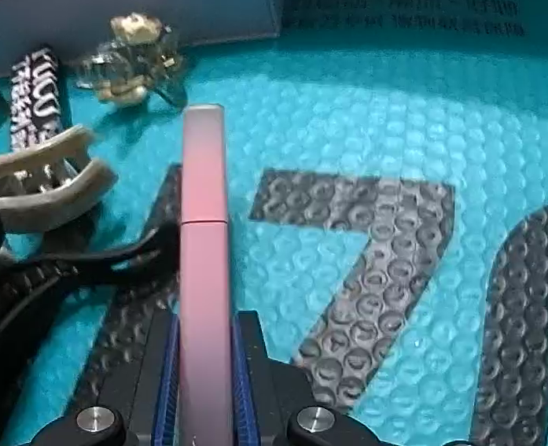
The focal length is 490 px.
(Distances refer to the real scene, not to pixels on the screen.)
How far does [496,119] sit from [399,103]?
4.0cm

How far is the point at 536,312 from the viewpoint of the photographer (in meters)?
0.13

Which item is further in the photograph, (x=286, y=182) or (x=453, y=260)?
(x=286, y=182)

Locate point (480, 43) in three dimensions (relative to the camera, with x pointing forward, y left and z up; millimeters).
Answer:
(199, -98, 80)

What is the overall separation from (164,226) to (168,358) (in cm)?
7.4

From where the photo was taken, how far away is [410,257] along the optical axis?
0.497 ft

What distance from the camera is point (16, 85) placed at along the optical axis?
221 millimetres

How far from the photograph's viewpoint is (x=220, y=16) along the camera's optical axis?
0.721 ft

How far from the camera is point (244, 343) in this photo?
0.10 metres

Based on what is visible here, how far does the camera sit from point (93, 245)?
17.8cm

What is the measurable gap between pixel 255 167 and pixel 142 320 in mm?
70

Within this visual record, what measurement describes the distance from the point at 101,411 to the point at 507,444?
0.11m

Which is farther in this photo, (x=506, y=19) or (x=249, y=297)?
(x=506, y=19)

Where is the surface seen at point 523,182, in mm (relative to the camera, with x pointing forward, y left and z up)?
(158, -90, 13)

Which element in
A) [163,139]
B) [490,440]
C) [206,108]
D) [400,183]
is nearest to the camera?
[490,440]

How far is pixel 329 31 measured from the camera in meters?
0.22

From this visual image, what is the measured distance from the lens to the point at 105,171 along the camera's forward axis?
16.5 cm
